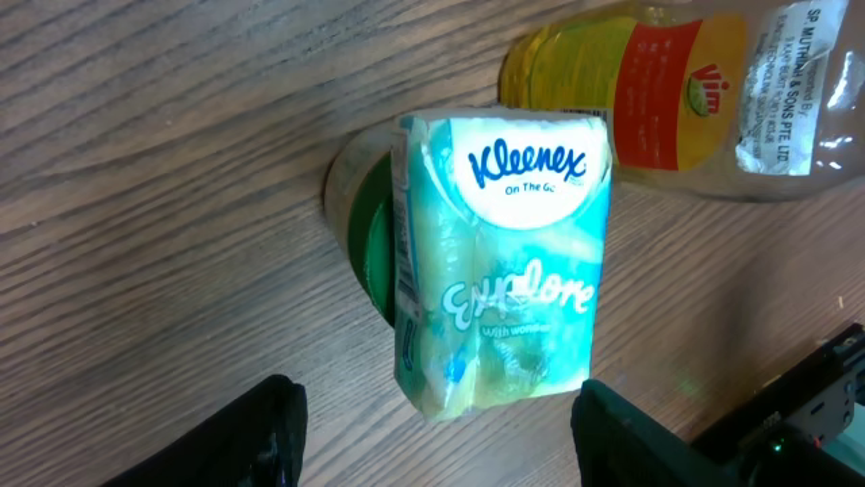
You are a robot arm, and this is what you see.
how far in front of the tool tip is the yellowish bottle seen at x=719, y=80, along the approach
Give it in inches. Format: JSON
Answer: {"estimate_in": 1.8}
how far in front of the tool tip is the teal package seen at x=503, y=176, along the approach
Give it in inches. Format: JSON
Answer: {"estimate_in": 0.8}
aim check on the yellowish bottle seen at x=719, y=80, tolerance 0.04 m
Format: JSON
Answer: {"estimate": false}
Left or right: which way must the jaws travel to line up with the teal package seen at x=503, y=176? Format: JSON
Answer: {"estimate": "right"}
